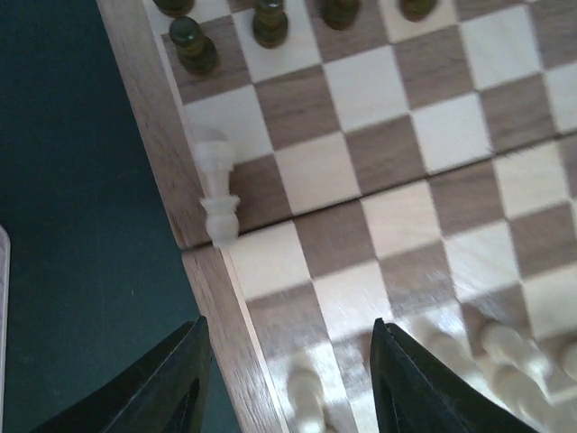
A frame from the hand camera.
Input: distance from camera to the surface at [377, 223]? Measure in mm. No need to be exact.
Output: 155
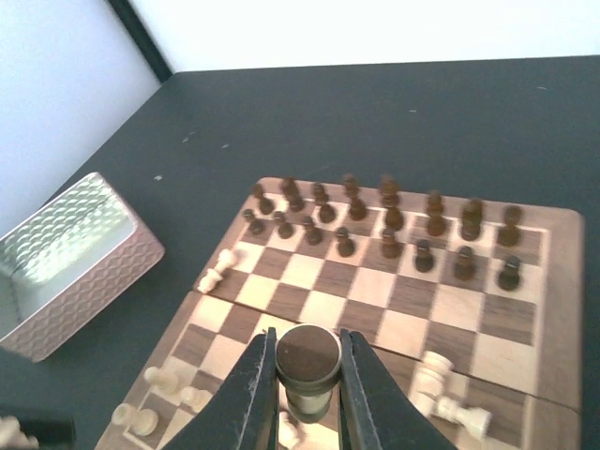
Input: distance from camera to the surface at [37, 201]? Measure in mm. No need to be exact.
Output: 639
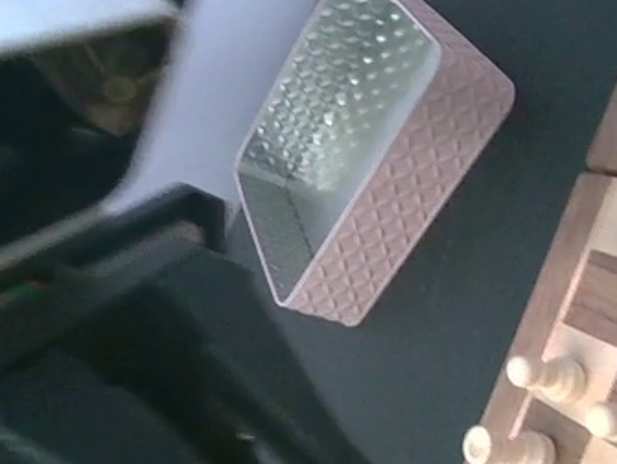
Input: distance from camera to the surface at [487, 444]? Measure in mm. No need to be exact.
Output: 240
